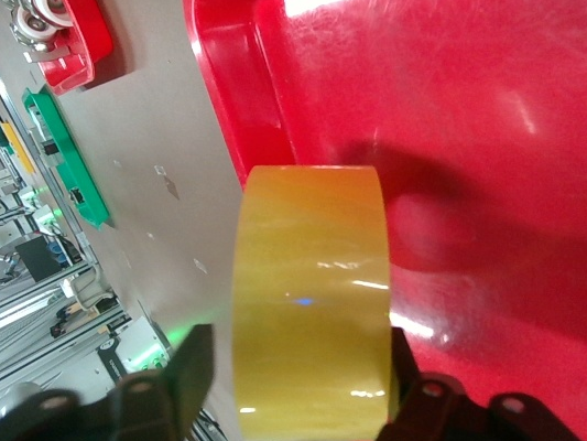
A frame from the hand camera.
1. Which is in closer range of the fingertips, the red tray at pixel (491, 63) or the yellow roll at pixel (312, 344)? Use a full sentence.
Of the two candidates, the red tray at pixel (491, 63) and the yellow roll at pixel (312, 344), the one nearest the TCP is the yellow roll.
